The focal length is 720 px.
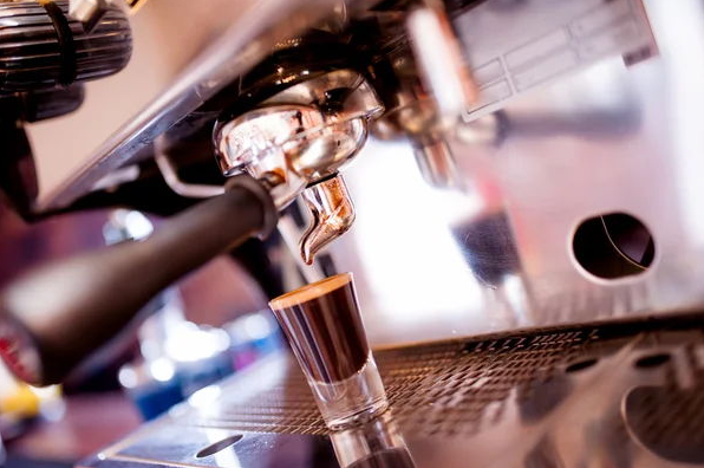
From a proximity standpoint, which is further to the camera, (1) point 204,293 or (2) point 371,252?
(1) point 204,293

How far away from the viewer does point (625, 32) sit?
1.46ft

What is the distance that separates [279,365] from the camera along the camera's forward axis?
2.77 ft

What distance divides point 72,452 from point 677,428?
1145 mm

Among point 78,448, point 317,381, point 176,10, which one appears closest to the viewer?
point 176,10

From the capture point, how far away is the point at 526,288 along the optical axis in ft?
1.83

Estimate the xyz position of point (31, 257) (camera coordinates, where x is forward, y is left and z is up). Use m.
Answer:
(2.04, 0.91, -0.07)

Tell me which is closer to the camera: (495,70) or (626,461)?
(626,461)

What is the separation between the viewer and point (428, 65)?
1.22 ft

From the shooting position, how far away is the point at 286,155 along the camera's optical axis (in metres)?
0.45

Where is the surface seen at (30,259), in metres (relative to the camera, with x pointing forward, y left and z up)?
(2.04, 0.91, -0.07)

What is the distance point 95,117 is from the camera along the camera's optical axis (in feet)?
1.88

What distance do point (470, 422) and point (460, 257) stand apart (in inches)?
6.4

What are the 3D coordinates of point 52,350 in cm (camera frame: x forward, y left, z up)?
(34, 14, -5)

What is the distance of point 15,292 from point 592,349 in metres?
0.37

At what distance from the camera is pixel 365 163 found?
65 centimetres

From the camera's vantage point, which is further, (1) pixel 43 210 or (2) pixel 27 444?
(2) pixel 27 444

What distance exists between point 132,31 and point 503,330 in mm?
363

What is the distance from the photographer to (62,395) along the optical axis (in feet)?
6.32

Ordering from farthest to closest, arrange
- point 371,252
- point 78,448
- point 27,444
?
point 27,444 > point 78,448 > point 371,252

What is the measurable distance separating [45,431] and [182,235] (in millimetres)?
1479

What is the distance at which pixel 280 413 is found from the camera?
654 mm

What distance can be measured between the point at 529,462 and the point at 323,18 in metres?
0.27
